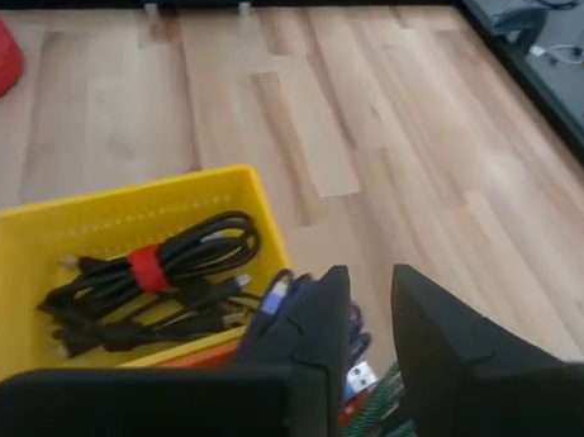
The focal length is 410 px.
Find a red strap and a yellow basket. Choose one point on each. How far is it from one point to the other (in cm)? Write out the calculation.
Red strap: at (145, 266), depth ≈ 24.3 cm
Yellow basket: at (103, 223), depth ≈ 26.0 cm
Offset across the image ≈ 4.3 cm
Depth offset = 26.0 - 24.3 = 1.7 cm
Straight-line distance = √(offset across the image² + depth offset²) = √(4.3² + 1.7²) = 4.6 cm
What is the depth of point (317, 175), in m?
0.375
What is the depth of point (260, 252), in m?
0.269
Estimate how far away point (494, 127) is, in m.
0.456
